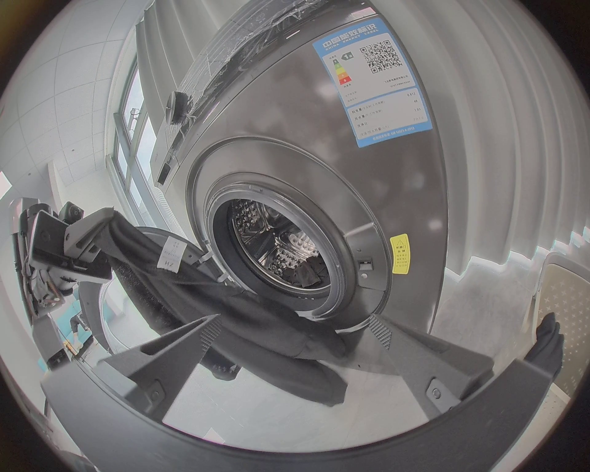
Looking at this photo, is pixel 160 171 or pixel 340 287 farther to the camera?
pixel 160 171

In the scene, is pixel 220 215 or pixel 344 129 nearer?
pixel 344 129

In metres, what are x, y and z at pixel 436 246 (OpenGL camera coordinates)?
(0.146, -0.011, -0.131)

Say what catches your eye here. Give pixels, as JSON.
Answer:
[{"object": "laundry basket", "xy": [562, 295]}]

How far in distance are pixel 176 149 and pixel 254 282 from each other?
0.370m

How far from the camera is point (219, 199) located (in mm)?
259

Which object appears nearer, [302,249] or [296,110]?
[296,110]

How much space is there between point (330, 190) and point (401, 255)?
10.7 cm

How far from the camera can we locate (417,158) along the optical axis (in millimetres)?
105

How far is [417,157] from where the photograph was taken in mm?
104

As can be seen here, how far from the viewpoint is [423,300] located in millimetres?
169

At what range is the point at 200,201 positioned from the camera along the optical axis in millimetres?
302

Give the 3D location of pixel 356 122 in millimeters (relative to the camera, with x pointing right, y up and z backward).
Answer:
(52, 96, -113)

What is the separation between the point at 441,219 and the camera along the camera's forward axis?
0.387 ft

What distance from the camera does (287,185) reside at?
0.626 ft

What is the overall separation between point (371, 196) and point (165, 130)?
0.389 m

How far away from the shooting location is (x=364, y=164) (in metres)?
0.129

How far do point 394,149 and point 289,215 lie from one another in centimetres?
13.7
